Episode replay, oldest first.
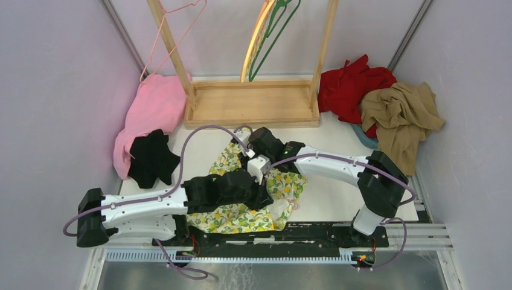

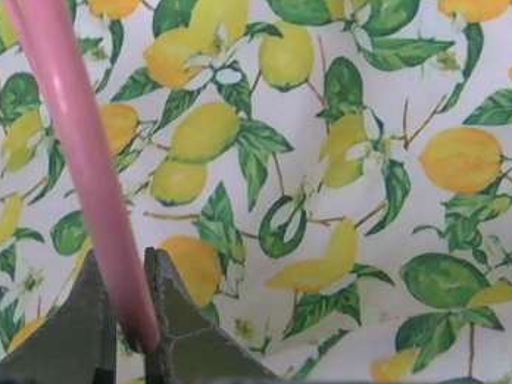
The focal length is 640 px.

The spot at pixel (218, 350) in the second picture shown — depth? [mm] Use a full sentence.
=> Looking through the camera, the spot at pixel (218, 350) in the second picture shown is about 87 mm away.
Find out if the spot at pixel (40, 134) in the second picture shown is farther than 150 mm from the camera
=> yes
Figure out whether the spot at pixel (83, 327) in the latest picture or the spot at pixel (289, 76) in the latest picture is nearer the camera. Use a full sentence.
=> Between the spot at pixel (289, 76) in the latest picture and the spot at pixel (83, 327) in the latest picture, the lens is nearest to the spot at pixel (83, 327) in the latest picture.
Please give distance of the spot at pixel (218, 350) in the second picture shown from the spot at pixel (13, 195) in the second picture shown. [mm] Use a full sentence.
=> The spot at pixel (218, 350) in the second picture shown and the spot at pixel (13, 195) in the second picture shown sit about 180 mm from each other.
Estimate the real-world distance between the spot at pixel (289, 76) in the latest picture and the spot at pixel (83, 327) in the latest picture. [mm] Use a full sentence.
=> The real-world distance between the spot at pixel (289, 76) in the latest picture and the spot at pixel (83, 327) in the latest picture is approximately 146 mm.
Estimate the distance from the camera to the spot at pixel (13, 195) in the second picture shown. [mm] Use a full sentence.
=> The range from the camera to the spot at pixel (13, 195) in the second picture shown is 241 mm.
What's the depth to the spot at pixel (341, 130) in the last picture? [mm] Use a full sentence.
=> The camera is separated from the spot at pixel (341, 130) in the last picture by 222 mm.
